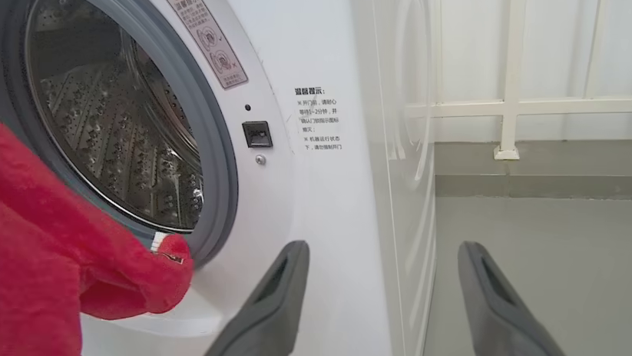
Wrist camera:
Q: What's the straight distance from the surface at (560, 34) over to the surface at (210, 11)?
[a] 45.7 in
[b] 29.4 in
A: [a] 45.7 in
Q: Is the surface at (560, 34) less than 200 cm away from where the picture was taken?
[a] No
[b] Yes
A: [b] Yes
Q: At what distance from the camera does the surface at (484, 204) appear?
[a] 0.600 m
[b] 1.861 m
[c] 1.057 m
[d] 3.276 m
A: [c] 1.057 m
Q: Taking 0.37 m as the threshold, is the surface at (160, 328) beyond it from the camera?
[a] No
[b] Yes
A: [b] Yes
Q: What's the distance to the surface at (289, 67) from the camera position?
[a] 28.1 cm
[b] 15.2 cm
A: [a] 28.1 cm
